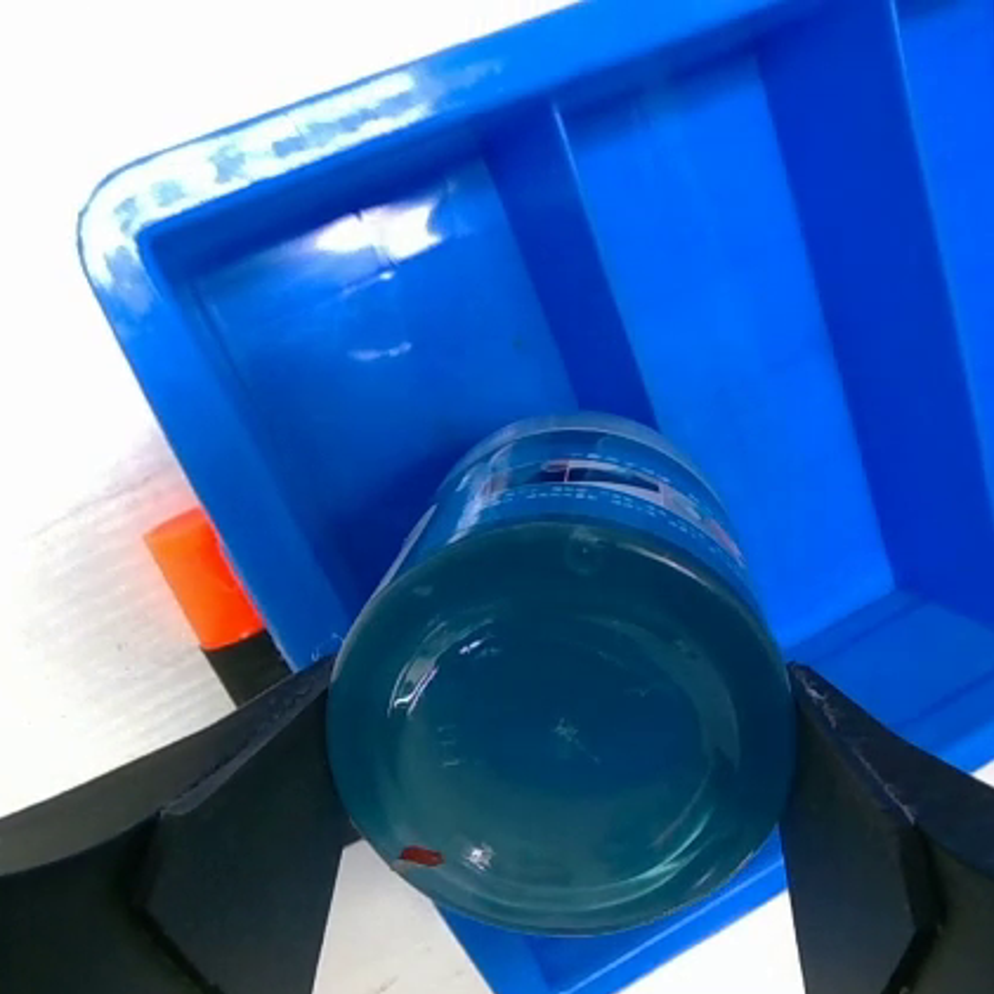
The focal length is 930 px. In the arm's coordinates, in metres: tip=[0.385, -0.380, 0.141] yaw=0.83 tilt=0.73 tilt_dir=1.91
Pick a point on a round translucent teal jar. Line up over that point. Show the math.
Round translucent teal jar: pixel (560, 711)
Where the gripper would land: (565, 680)
Gap right in the picture ≈ -0.010 m
Gap up in the picture ≈ 0.005 m (measured parallel to the ground, though from here the point appears below the landing spot)
Picture right, in the arm's axes = (cos(yaw), sin(yaw)) = (cos(0.83), sin(0.83)) = (0.675, 0.738)
Picture up, in the arm's axes = (-sin(yaw), cos(yaw)) = (-0.738, 0.675)
Move = gap right * picture right + gap up * picture up = -0.010 * (0.675, 0.738) + 0.005 * (-0.738, 0.675) = (-0.010, -0.004) m
Goal = tip + move = (0.385, -0.380) + (-0.010, -0.004) = (0.375, -0.384) m
Length of the move = sqrt((-0.010)^2 + (-0.004)^2) = 0.011 m
Lined up before the move (within 0.02 m)? 0.011 < 0.02, so yes
